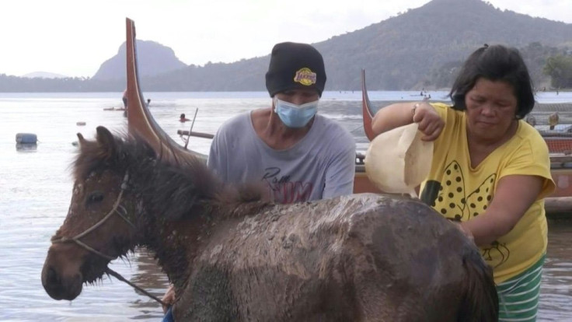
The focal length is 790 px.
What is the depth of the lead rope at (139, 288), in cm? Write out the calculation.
Opposite edges: (106, 269), (168, 305)
Actual size ~ 28.2 cm
Size in the image = sqrt((168 - 106)**2 + (305 - 269)**2) = 72 px
Distance from the camera = focal length * actual size / size in the image = 790 * 28.2 / 72 = 309.4 cm
